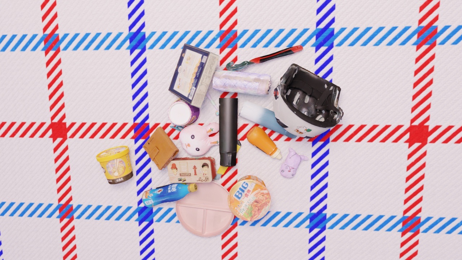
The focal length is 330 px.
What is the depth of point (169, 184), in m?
1.265
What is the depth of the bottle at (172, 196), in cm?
123.1
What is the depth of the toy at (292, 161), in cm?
120.0
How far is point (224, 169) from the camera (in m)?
1.226
